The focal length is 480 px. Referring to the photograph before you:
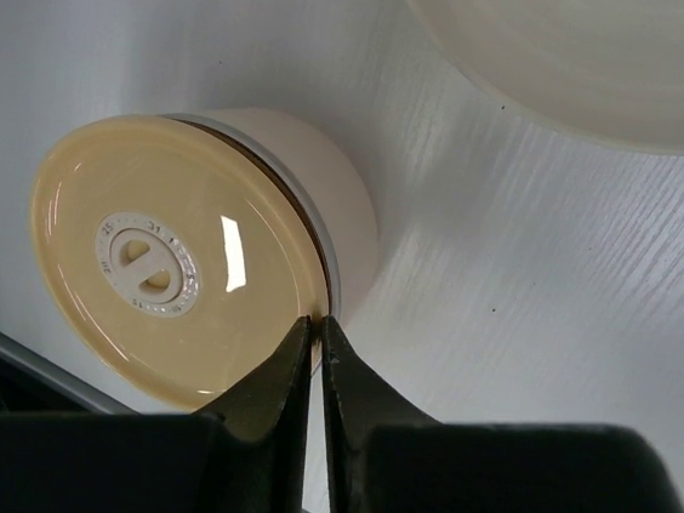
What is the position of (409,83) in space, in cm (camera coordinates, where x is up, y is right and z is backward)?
(6.8, 2.6, -18.7)

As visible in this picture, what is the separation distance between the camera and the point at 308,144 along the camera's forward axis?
0.191 meters

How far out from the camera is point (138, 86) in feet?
0.753

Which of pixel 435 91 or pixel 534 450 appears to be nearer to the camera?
pixel 534 450

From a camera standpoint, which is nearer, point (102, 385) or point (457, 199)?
point (457, 199)

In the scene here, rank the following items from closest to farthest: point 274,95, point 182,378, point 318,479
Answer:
1. point 318,479
2. point 182,378
3. point 274,95

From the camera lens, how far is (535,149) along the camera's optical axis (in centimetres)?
17.9

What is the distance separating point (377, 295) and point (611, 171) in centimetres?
10.6

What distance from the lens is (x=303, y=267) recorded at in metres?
0.144

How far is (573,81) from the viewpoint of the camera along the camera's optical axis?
0.526 feet

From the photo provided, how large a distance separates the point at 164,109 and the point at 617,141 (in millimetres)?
193

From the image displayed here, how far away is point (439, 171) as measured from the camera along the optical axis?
19.4cm

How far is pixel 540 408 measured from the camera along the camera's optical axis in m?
0.214

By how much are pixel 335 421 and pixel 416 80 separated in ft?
0.492

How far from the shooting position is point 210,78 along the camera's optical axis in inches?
8.45

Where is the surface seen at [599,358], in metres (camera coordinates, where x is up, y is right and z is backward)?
(-0.042, 0.106, -0.197)

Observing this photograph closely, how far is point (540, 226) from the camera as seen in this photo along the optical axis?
0.616 ft

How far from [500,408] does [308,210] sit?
5.45 inches

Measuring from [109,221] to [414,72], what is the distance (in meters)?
0.126

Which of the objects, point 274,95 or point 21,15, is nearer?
point 274,95

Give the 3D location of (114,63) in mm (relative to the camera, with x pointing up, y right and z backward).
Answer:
(95, -112, -230)

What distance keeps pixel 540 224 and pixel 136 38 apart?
0.200m

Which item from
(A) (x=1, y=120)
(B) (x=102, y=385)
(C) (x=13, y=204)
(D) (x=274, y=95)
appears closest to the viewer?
(D) (x=274, y=95)
